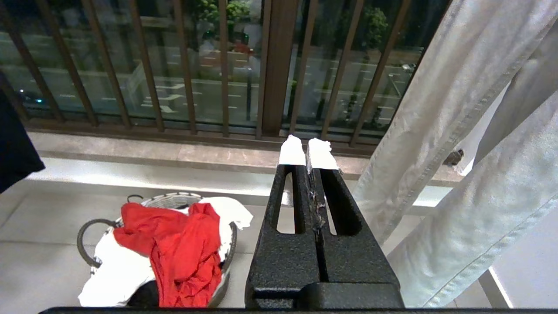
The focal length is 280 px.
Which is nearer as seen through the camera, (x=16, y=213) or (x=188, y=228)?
(x=188, y=228)

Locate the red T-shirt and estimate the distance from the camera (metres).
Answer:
[174, 249], 0.705 metres

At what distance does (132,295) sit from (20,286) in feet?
2.14

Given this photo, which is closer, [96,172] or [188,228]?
[188,228]

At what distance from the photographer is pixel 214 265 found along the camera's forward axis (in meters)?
0.72

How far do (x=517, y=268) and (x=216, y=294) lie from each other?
1.00 m

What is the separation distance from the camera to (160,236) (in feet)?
2.31

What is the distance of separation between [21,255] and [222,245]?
37.57 inches

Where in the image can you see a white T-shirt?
(109, 270)

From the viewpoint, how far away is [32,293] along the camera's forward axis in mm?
1002

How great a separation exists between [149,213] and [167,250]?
0.10 m

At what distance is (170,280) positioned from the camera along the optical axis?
66.5cm

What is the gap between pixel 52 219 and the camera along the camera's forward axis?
3.904 feet

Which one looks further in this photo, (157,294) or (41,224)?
(41,224)

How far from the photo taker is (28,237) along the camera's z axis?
1138 mm

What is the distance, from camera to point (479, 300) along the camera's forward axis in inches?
41.26

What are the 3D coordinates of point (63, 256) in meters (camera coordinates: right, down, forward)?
(-0.850, 0.380, 1.094)

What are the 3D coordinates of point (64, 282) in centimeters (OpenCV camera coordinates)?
(-79.9, 45.3, 103.0)

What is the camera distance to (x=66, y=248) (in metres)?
1.12

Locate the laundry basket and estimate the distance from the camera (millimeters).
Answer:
(178, 201), 763 millimeters
